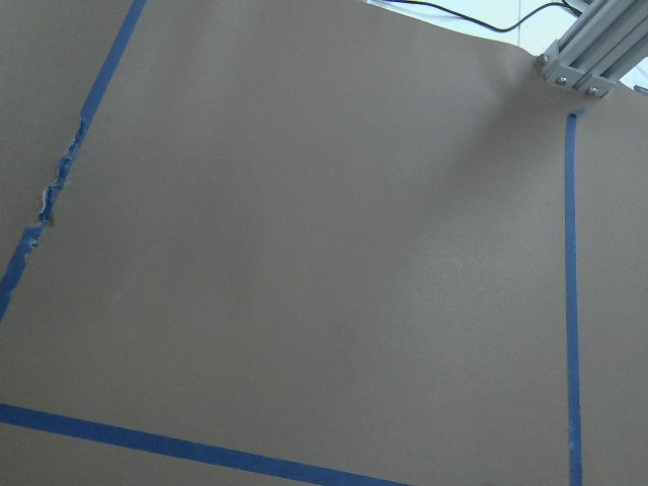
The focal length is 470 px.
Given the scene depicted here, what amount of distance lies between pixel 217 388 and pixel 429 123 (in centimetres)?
27.6

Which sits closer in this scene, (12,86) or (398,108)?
(12,86)

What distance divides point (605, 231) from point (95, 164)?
16.36 inches

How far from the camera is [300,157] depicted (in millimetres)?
371

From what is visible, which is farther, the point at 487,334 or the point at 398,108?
the point at 398,108

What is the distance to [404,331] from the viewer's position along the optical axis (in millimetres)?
339

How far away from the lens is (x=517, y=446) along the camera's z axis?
1.070 ft

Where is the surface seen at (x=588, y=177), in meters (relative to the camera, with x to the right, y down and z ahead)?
(0.238, -0.061, 0.424)

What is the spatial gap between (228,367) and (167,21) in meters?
0.28

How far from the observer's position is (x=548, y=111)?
441 mm

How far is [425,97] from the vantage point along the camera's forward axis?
0.42m

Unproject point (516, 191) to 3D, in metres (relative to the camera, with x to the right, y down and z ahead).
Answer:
(0.164, -0.046, 0.402)

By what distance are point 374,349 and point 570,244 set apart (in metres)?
0.20

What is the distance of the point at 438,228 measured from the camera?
37.4 cm

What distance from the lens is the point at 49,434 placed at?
273mm

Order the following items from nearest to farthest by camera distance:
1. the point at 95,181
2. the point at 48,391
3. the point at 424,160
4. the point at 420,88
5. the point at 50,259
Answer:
1. the point at 48,391
2. the point at 50,259
3. the point at 95,181
4. the point at 424,160
5. the point at 420,88

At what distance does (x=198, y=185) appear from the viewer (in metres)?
0.34

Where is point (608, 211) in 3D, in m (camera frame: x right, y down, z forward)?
(0.250, -0.031, 0.415)

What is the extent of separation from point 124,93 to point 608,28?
0.40 metres

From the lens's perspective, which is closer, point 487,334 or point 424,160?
point 487,334

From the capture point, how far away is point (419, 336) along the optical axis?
1.114ft

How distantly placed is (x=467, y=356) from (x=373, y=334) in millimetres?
72

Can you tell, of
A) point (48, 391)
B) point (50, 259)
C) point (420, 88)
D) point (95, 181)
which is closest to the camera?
point (48, 391)
